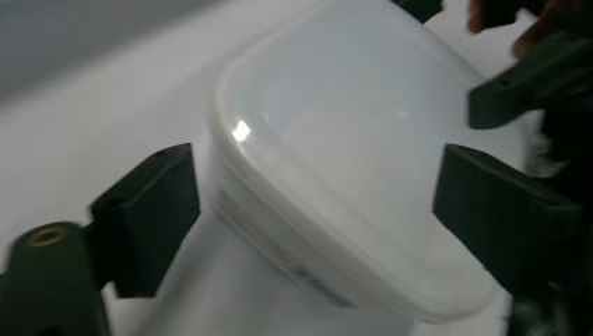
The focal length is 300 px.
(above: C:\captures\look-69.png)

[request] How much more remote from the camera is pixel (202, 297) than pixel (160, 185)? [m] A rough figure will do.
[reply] approx. 0.04 m
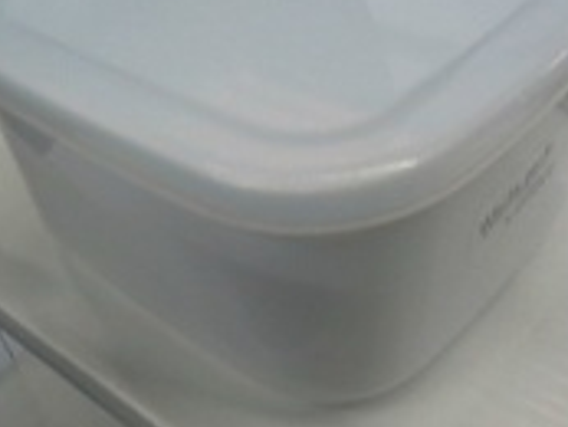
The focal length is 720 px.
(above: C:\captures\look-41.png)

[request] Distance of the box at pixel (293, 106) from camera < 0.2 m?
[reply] yes
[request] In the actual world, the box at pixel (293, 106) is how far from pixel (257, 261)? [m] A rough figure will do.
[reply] approx. 0.03 m
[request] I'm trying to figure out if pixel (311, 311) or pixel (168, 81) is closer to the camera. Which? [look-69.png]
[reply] pixel (311, 311)
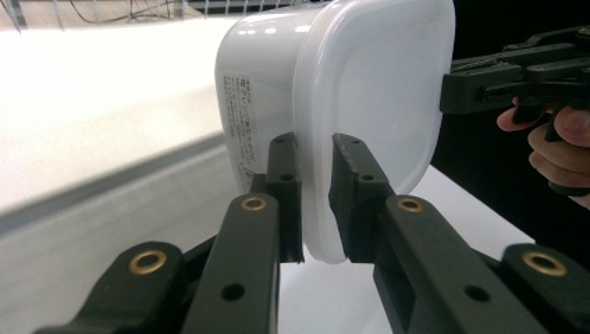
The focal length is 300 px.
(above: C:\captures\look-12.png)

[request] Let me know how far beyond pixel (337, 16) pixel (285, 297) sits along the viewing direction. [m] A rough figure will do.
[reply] approx. 0.23 m
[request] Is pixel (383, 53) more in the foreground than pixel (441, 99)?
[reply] yes
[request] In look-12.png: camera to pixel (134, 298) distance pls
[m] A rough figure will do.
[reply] approx. 0.05 m
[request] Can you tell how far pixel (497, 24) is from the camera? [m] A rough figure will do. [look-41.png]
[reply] approx. 0.14 m
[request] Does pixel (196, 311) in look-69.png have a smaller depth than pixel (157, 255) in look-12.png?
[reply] no
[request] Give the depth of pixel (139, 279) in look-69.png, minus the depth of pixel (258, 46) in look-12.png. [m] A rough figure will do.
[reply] -0.07 m
